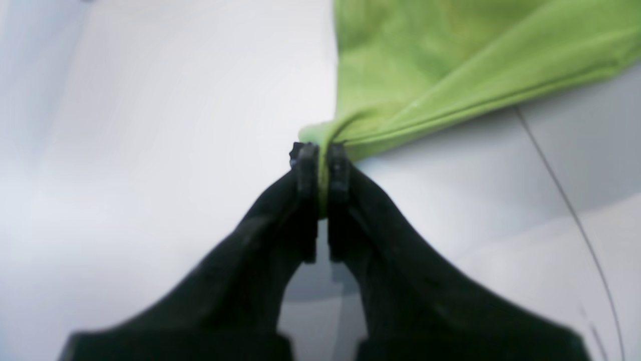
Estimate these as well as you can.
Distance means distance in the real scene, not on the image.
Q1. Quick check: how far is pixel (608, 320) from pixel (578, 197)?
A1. 7.5 cm

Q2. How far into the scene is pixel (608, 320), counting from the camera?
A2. 16.0 cm

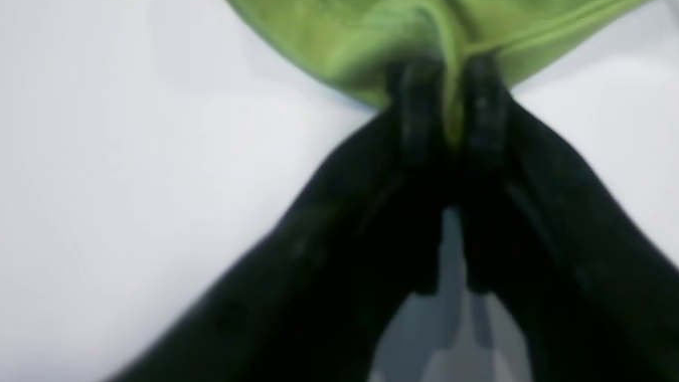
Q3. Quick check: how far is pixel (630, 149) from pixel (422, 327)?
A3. 5.7 cm

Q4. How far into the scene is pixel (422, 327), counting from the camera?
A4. 11.5 cm

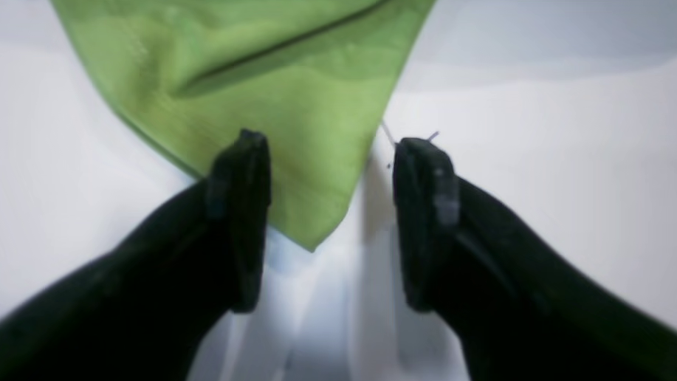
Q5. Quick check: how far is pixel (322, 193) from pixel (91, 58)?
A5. 9.0 cm

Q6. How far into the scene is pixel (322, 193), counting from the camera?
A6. 14.2 cm

